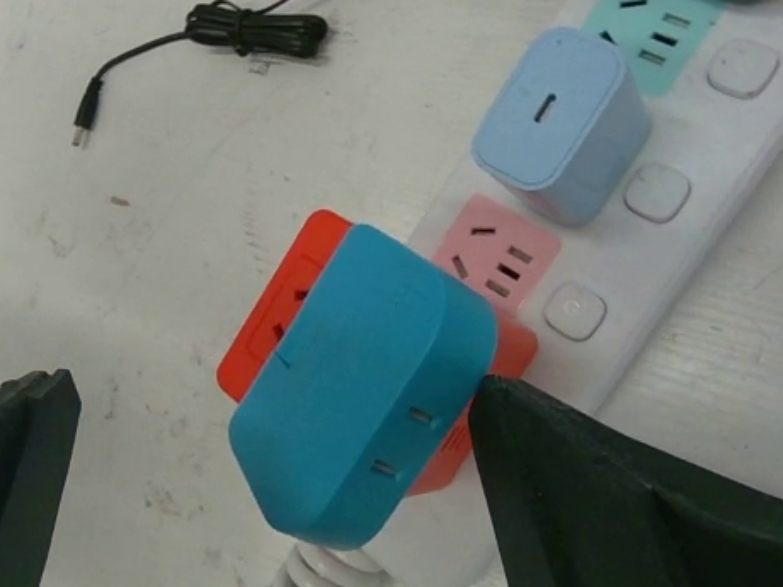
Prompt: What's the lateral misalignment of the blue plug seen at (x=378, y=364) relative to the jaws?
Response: 2.2 centimetres to the right

